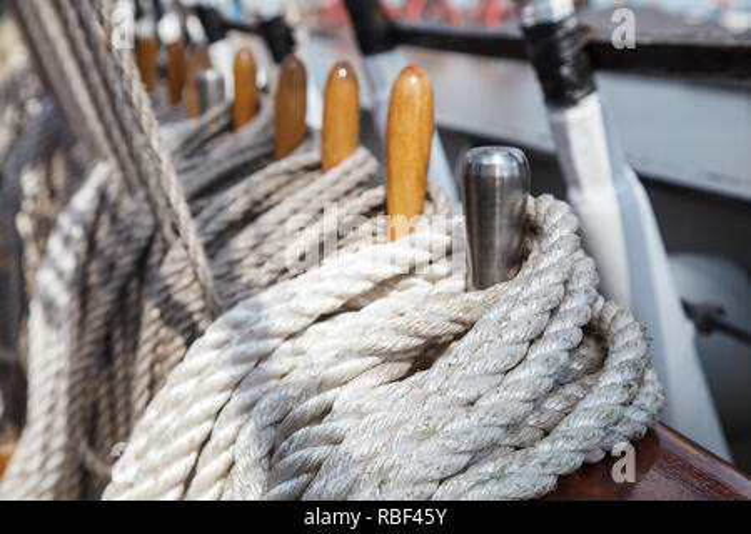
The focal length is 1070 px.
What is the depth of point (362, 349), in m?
0.779
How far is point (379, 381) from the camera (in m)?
0.780
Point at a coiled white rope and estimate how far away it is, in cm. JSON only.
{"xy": [401, 382], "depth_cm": 76.6}
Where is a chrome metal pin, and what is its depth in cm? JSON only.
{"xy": [494, 212], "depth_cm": 75.7}
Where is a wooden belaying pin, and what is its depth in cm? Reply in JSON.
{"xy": [408, 149], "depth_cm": 88.5}
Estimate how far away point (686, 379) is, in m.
1.135
